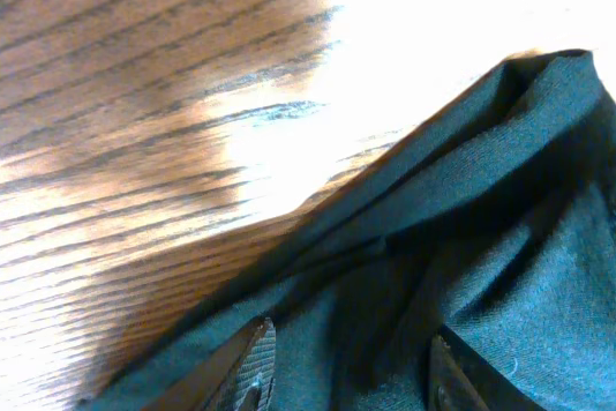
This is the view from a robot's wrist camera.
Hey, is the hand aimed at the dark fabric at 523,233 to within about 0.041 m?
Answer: no
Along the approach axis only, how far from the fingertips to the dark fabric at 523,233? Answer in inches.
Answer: 0.9 in
